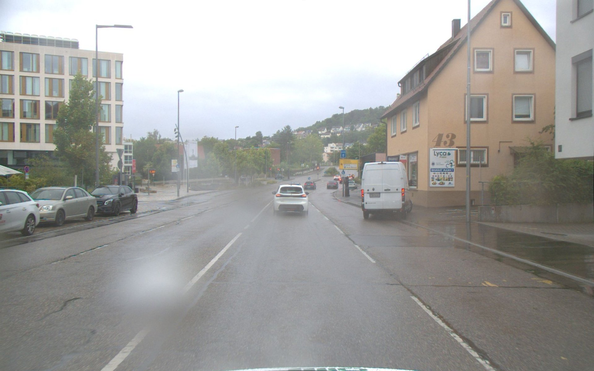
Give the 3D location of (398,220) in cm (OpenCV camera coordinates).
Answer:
(413, 155, 2136)

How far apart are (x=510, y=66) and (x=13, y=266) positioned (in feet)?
94.6

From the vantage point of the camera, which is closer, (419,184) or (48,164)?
(419,184)

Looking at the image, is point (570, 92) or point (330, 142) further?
point (330, 142)

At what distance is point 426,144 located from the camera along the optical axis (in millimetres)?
30575

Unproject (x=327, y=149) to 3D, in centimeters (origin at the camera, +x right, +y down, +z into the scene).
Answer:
(308, -377, 5930)

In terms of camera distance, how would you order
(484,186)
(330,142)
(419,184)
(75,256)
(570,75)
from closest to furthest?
1. (75,256)
2. (570,75)
3. (484,186)
4. (419,184)
5. (330,142)

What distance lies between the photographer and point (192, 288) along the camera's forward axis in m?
7.26

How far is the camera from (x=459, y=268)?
9.32 m

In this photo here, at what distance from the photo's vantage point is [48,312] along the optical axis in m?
6.03

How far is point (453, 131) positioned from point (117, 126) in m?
61.3

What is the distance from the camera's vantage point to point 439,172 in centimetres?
3028

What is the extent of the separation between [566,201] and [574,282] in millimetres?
17023

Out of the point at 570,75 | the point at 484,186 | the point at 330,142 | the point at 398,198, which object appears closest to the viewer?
the point at 570,75

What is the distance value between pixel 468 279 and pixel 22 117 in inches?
3097

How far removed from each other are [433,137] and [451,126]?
1246 mm

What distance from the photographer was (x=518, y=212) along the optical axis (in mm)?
21607

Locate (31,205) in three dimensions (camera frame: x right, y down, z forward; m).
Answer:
(-8.64, 0.69, 15.97)

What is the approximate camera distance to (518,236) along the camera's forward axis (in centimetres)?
2161

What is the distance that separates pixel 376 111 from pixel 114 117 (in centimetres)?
4263

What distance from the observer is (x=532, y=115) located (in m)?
30.5

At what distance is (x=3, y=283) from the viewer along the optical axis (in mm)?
8093
